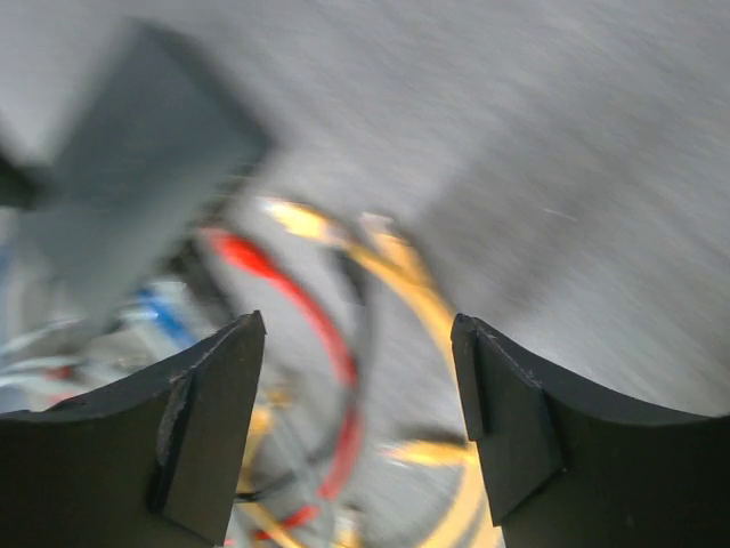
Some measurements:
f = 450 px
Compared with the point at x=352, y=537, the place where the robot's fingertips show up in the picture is higher.
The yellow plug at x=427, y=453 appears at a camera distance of 0.249 m.
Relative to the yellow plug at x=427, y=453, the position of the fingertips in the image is higher.
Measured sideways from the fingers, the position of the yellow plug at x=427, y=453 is 0.037 m right.
